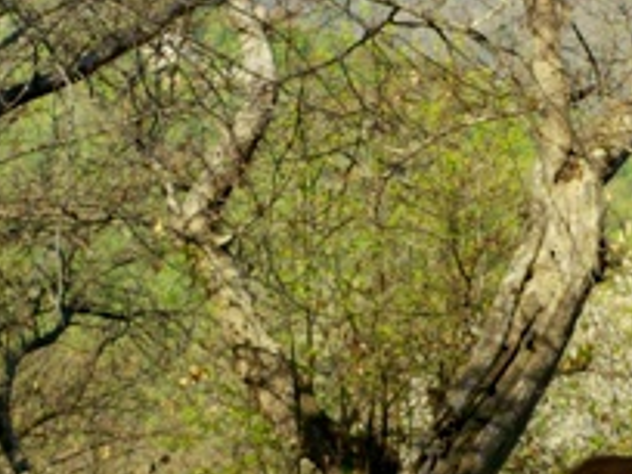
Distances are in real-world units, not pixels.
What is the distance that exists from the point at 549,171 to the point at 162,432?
19.8 meters

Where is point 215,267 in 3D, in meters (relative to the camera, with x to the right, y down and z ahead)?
(-1.09, 0.35, 22.38)

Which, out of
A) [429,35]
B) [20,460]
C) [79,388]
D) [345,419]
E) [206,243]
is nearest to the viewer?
[429,35]

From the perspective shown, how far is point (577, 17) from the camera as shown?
21898 millimetres

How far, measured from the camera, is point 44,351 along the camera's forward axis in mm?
42917

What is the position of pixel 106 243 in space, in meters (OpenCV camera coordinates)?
(-3.59, 0.12, 35.58)

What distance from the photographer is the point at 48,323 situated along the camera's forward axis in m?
37.2

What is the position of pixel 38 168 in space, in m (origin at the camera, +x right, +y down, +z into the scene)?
(-4.17, -1.02, 31.38)

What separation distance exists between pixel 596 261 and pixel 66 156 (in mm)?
12404

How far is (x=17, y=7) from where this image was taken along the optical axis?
1465 centimetres

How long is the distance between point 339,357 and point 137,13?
57.3 ft

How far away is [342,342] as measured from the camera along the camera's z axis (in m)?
30.5

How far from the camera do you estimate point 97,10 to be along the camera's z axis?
15.2 meters

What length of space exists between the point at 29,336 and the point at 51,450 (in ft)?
22.6

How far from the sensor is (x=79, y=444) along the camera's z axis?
44.9 m

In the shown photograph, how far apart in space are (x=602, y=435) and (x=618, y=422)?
1.57 metres

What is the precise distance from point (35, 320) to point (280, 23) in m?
19.6

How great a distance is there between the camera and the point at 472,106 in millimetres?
16568

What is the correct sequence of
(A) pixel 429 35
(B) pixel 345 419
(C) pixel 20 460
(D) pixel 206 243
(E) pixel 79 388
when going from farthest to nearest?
(E) pixel 79 388 → (C) pixel 20 460 → (B) pixel 345 419 → (D) pixel 206 243 → (A) pixel 429 35

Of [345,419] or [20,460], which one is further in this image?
[20,460]

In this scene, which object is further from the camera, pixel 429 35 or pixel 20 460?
pixel 20 460

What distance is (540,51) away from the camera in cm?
2035
